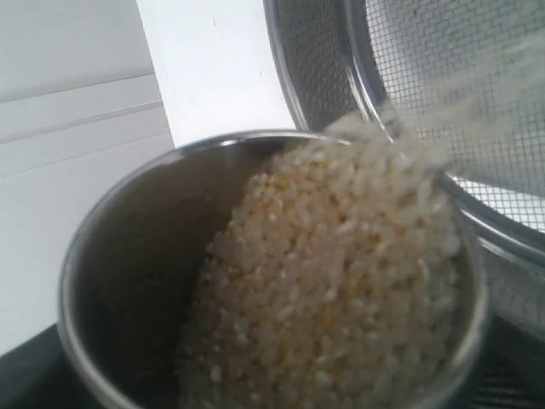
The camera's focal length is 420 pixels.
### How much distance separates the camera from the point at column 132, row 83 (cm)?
86.3 cm

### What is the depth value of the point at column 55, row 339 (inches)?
2.8 in

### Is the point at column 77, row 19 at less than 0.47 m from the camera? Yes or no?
No

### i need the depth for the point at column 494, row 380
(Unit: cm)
6.8 cm

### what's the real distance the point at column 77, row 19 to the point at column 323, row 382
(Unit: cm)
87.2 cm

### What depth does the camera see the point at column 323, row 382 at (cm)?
6.5 cm

